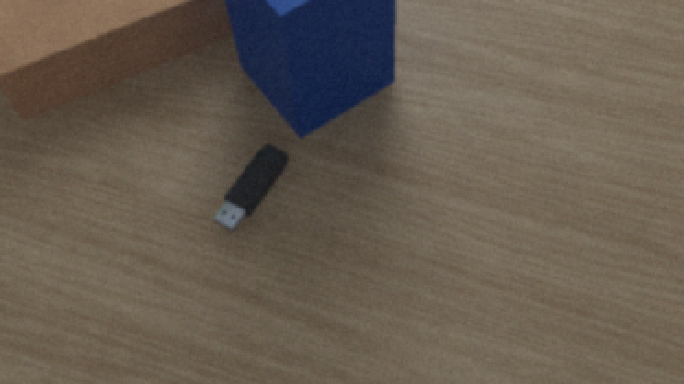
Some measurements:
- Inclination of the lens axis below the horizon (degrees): 59
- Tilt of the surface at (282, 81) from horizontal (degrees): 90
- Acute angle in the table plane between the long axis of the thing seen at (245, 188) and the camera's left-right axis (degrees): 59
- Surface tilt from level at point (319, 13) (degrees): 90
